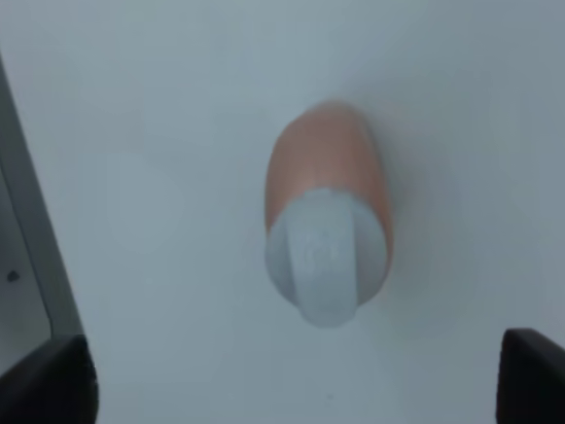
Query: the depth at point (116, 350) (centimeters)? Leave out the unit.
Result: 26.5
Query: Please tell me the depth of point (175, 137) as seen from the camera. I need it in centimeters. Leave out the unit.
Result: 24.4
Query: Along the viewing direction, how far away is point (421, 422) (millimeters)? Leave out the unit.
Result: 258
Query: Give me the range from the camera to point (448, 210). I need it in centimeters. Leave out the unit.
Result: 24.0
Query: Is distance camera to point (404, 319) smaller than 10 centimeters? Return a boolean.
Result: False
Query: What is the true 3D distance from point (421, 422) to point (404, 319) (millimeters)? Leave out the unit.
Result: 45
